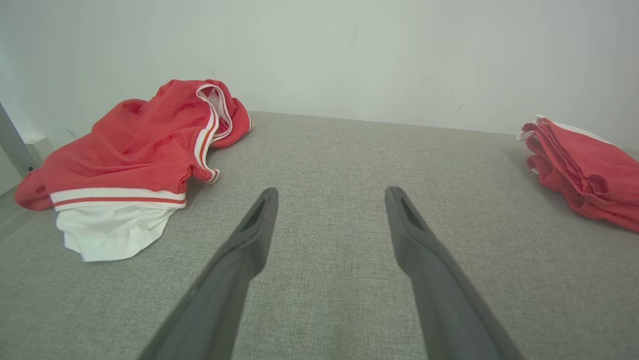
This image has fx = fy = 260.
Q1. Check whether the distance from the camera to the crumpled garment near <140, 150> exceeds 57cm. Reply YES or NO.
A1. NO.

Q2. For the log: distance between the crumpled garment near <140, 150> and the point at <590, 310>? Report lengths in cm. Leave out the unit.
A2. 43.0

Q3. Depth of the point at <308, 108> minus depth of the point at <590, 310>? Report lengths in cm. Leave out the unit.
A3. 46.4

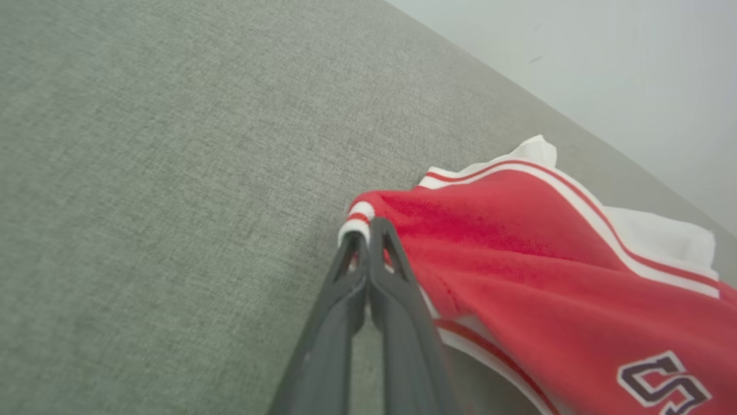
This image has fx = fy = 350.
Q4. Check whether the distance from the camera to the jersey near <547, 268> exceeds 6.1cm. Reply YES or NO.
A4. YES.

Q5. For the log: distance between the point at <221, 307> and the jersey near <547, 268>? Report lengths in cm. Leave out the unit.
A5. 12.0

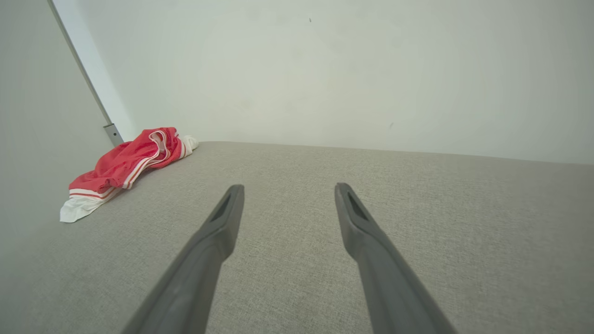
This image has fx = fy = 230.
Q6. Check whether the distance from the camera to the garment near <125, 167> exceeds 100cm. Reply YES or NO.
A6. NO.

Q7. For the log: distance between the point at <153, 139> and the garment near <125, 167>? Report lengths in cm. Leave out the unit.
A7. 8.6

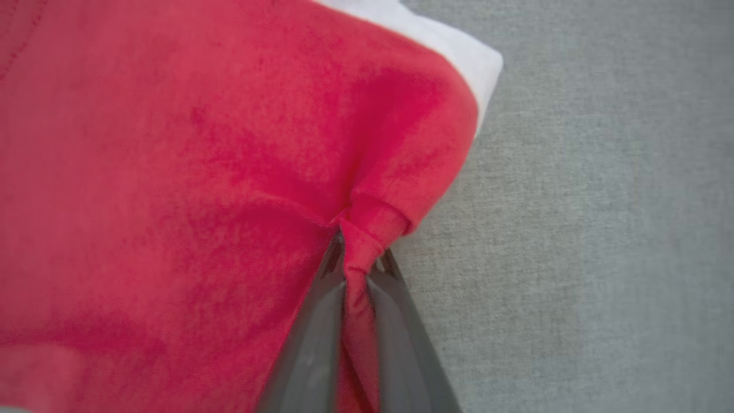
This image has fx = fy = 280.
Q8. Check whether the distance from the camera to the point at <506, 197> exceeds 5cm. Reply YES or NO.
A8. YES.

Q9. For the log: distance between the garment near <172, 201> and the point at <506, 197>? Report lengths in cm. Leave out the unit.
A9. 12.6

